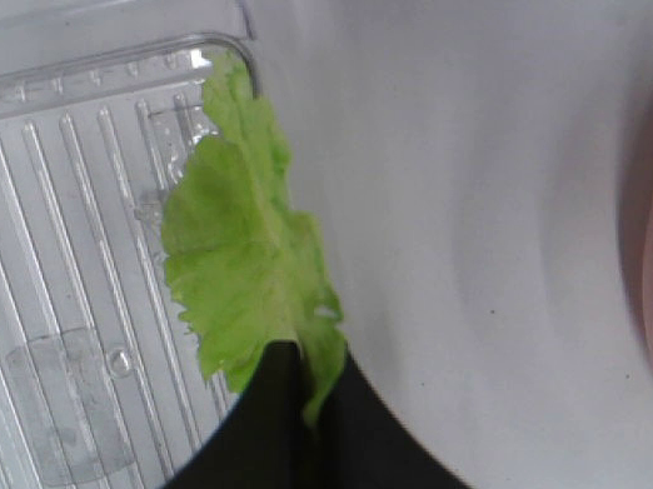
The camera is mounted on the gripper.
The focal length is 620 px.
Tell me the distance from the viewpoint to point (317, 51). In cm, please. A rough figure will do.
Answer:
Around 17 centimeters.
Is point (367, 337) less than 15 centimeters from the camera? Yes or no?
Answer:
No.
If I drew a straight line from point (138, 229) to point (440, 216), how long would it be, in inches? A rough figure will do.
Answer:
About 4 inches apart.
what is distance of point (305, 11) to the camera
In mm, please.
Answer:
Roughly 170 millimeters from the viewpoint.
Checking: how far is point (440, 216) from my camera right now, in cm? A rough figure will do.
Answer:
Roughly 19 centimeters from the viewpoint.
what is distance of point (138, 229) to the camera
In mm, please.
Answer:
187 millimeters.
